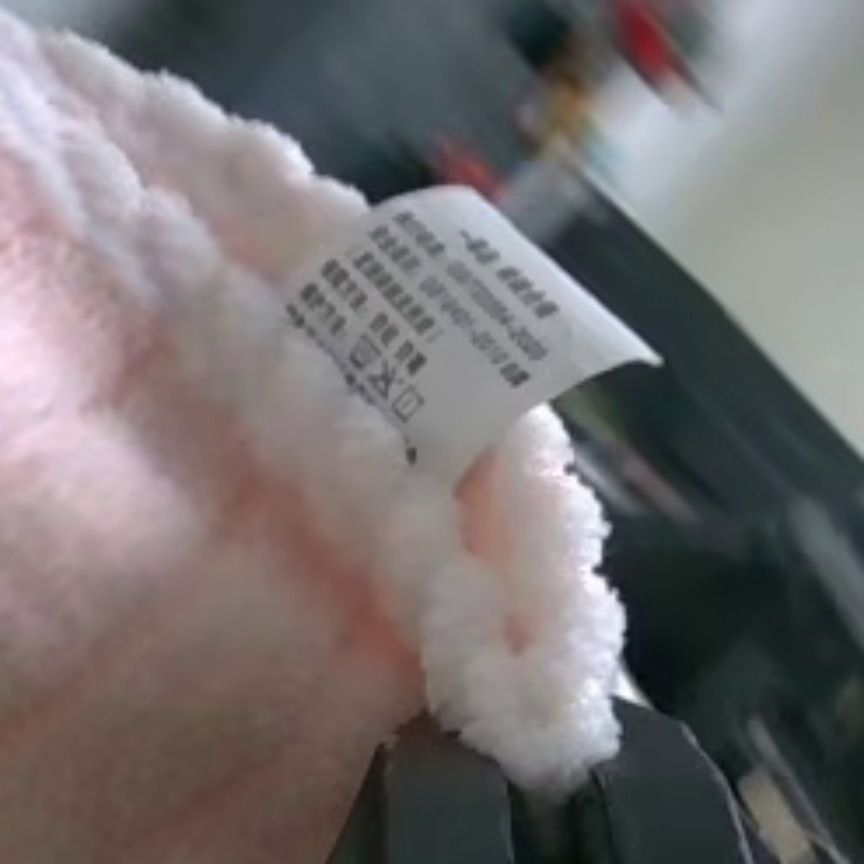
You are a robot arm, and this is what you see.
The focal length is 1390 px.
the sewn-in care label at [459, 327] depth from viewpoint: 10.2 centimetres.
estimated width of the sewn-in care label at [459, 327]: 1.8 centimetres.
